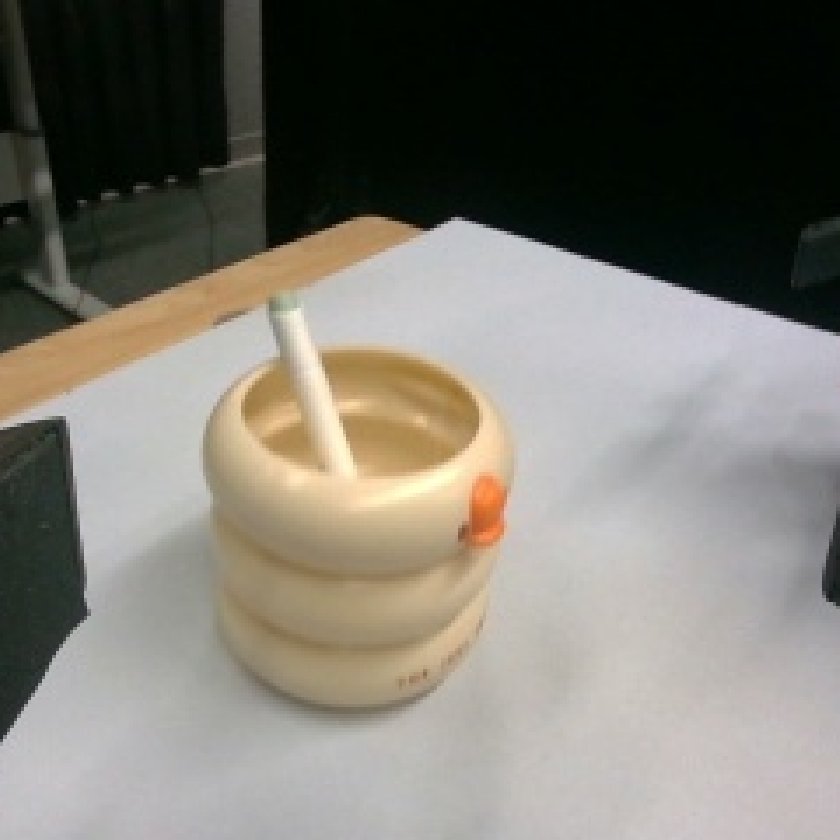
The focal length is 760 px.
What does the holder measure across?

10.6 cm

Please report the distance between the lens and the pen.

22.9 cm

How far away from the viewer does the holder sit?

21.8 cm

